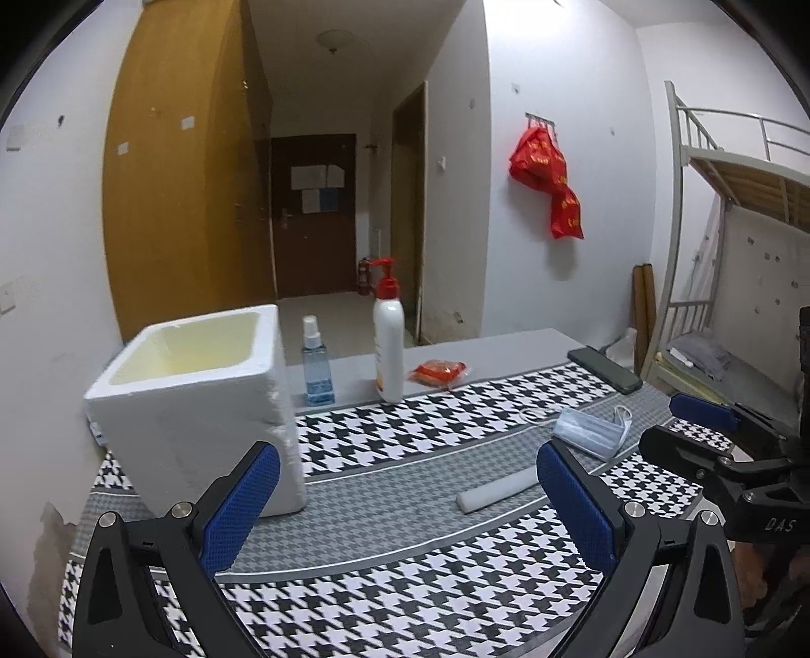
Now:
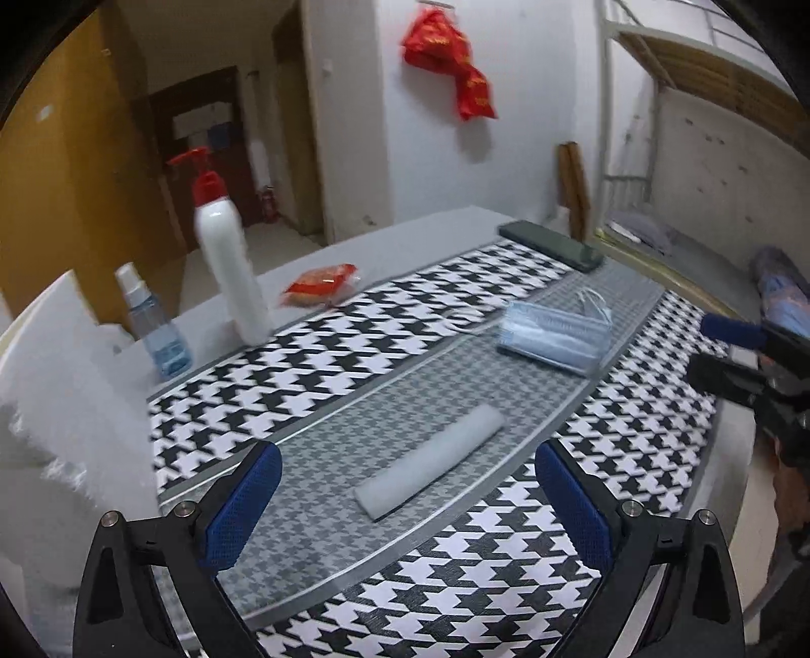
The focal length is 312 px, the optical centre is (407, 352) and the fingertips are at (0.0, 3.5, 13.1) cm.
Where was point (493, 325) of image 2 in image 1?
[551, 421]
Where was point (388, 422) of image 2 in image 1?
[480, 465]
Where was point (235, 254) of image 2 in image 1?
[400, 341]
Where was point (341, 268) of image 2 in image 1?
[457, 365]
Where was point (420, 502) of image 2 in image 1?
[493, 509]
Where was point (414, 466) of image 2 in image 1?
[493, 490]
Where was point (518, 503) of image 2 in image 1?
[548, 519]
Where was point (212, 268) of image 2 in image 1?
[379, 345]
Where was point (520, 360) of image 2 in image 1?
[564, 445]
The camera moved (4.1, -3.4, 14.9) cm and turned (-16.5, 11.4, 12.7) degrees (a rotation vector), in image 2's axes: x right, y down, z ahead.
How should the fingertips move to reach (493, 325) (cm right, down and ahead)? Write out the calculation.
In image 1: (551, 421)
Lens distortion: too large to triangulate
Depth by eye ≈ 28.7 cm
Right of the camera ≈ 8.1 cm
Down from the camera ≈ -2.6 cm
From the fingertips = (right, down, depth) - fingertips = (8.1, -2.6, 28.7) - (0.0, 3.5, 13.1) = (8.1, -6.1, 15.6) cm
Between the fingers? no
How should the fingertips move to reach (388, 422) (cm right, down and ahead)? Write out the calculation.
In image 1: (480, 465)
Lens distortion: too large to triangulate
Depth by eye ≈ 21.5 cm
Right of the camera = (x - centre x) · depth / focal length = (388 - 407) · 21.5 / 312 = -1.3 cm
Down from the camera = (y - centre y) · depth / focal length = (422 - 352) · 21.5 / 312 = 4.8 cm
From the fingertips = (right, down, depth) - fingertips = (-1.3, 4.8, 21.5) - (0.0, 3.5, 13.1) = (-1.3, 1.3, 8.4) cm
Between the fingers? no
